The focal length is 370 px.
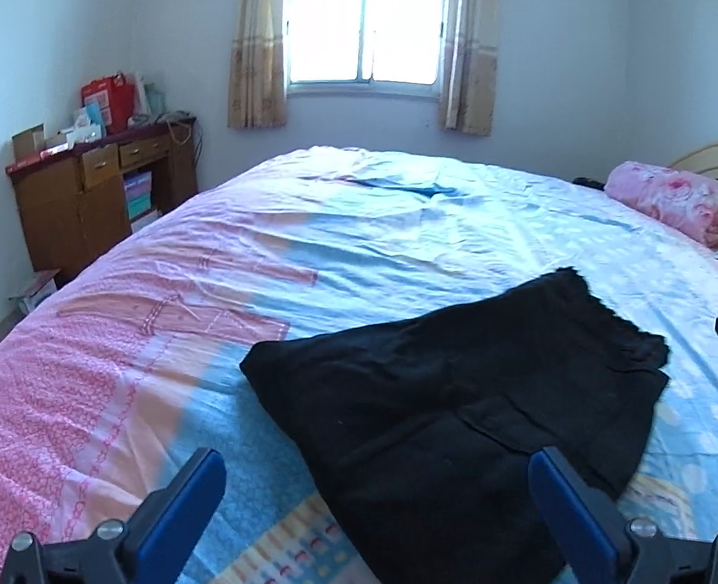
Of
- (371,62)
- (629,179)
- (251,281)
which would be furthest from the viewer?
(371,62)

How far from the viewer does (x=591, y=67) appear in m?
1.742

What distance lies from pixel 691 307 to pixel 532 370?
463mm

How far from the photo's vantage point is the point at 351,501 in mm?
159

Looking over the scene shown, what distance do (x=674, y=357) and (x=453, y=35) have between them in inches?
85.06

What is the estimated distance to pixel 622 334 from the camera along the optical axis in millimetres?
270

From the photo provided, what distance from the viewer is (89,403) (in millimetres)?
221

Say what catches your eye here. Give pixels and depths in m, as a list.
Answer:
- pants (446, 409): 0.209 m
- bed (446, 235): 0.566 m

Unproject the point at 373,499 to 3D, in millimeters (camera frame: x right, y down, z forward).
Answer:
(6, 100, 159)

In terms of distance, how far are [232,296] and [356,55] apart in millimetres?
2287

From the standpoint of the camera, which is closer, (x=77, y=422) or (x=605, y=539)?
(x=605, y=539)

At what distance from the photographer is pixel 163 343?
28.5 centimetres

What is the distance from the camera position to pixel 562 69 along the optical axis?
179.6cm

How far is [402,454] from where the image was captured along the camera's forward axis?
179mm

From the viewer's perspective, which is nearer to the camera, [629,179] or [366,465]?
[366,465]

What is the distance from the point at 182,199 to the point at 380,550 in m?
2.437

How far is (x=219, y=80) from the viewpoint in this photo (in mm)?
2036

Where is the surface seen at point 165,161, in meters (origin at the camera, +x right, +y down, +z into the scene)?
(-1.173, -0.833, 1.935)
